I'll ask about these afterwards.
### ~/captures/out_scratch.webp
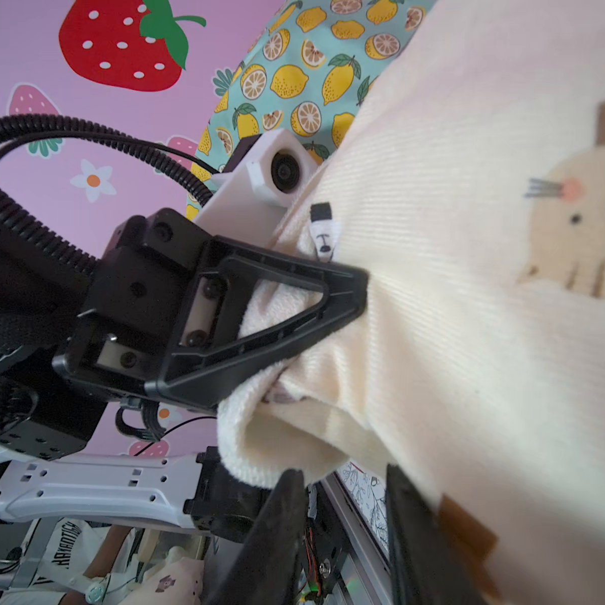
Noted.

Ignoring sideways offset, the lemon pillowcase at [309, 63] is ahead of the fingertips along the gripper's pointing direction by 229 millimetres.
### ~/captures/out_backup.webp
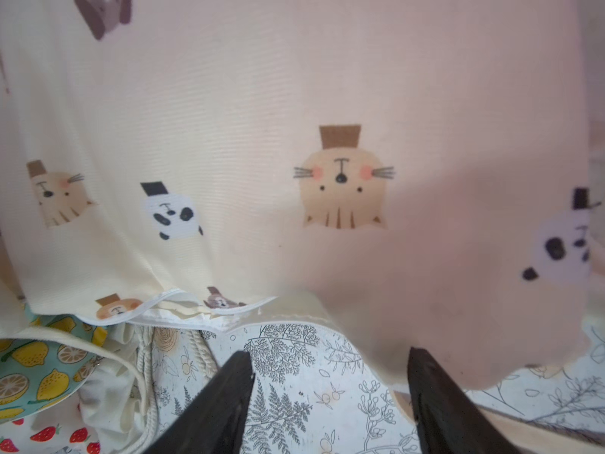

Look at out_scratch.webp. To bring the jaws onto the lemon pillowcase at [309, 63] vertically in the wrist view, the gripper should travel 121 millimetres up.
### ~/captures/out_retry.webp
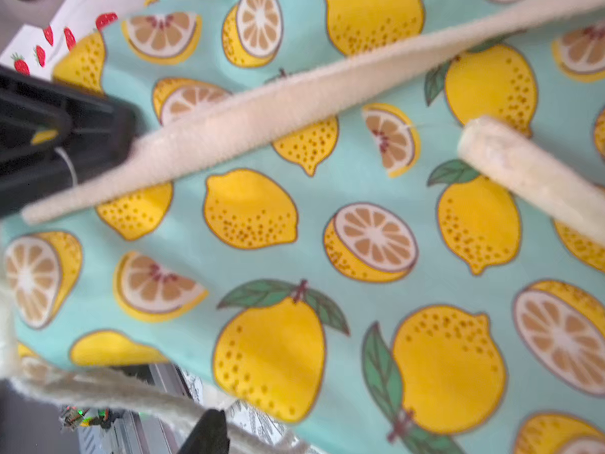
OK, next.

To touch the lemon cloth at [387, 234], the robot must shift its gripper 23 millimetres right, 52 millimetres up and 12 millimetres forward.
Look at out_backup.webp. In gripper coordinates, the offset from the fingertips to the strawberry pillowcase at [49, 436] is 279 millimetres left, 199 millimetres down and 73 millimetres forward.
